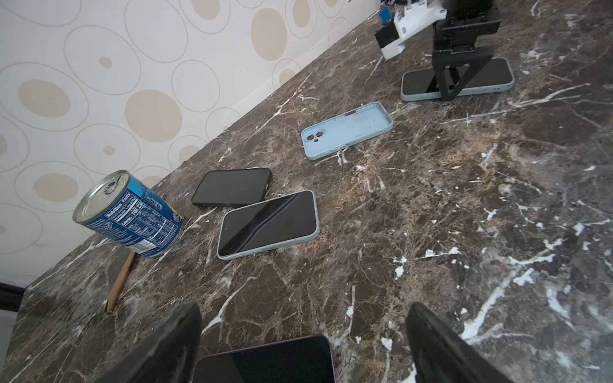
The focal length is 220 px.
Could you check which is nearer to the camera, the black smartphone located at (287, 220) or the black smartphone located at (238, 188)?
the black smartphone located at (287, 220)
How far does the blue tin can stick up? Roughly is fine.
11 centimeters
